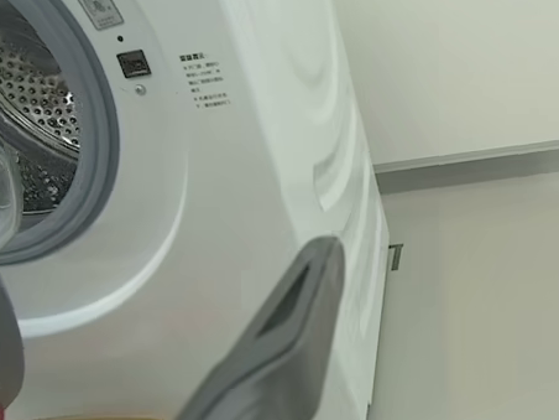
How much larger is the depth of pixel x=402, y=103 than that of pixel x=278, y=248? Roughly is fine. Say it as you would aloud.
fifty-seven centimetres

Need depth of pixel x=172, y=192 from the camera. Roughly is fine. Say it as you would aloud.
sixty-one centimetres

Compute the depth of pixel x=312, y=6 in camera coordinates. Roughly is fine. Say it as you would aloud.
eighty-two centimetres

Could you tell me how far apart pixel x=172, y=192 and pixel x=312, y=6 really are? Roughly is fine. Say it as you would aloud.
thirty-six centimetres

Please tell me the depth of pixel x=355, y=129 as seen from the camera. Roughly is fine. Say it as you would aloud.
ninety-nine centimetres

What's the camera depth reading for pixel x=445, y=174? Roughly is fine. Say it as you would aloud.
one hundred thirty-four centimetres

